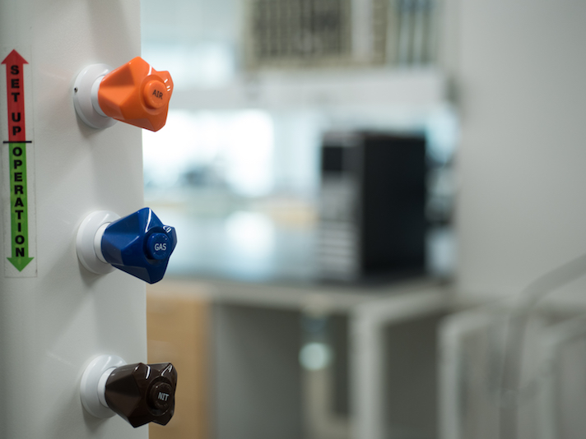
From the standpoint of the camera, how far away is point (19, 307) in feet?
1.17

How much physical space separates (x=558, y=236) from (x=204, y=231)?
1.34 metres

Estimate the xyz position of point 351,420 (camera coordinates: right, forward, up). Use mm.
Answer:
(223, 2380, -762)

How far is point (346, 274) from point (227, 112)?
77 cm

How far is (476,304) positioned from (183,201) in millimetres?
1806

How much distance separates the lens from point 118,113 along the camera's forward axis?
1.15ft

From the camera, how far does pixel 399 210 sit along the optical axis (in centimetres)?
182

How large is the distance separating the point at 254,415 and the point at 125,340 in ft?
5.81

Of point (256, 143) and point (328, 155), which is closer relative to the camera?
point (328, 155)

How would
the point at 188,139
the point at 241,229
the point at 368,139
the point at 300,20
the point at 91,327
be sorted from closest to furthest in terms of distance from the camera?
the point at 91,327, the point at 368,139, the point at 300,20, the point at 241,229, the point at 188,139

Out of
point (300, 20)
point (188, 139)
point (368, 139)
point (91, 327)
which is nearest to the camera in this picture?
point (91, 327)

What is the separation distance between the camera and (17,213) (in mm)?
355

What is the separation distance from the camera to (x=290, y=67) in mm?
2049

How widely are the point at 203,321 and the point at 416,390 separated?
83 cm

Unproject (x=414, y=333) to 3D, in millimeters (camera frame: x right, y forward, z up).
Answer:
(425, 2200, -399)

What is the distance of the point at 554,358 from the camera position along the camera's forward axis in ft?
4.41

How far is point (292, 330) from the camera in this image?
7.59 feet

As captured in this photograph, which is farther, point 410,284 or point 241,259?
point 241,259

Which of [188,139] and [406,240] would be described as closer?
[406,240]

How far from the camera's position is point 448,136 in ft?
6.70

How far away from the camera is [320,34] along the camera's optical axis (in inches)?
78.0

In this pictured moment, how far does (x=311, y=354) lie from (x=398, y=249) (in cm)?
74

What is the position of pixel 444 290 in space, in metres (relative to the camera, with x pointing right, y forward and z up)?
(0.46, 1.90, -0.22)
